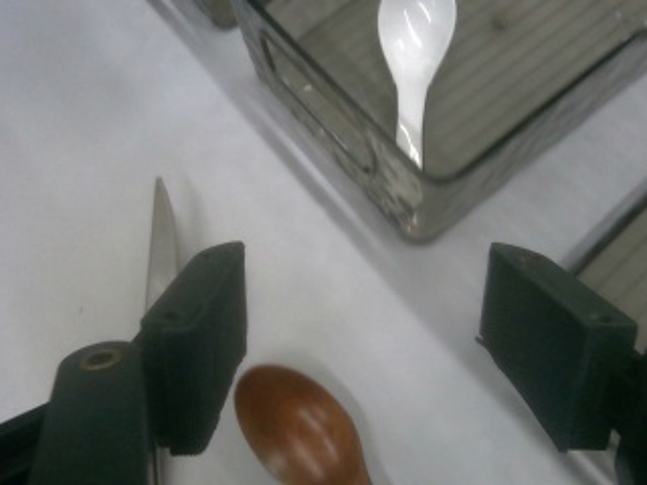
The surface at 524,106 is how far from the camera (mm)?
239 millimetres

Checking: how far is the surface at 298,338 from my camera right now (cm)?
21.6 centimetres

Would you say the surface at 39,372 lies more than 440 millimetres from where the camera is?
no

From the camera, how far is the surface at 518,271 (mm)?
85 millimetres

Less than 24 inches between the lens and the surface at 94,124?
yes

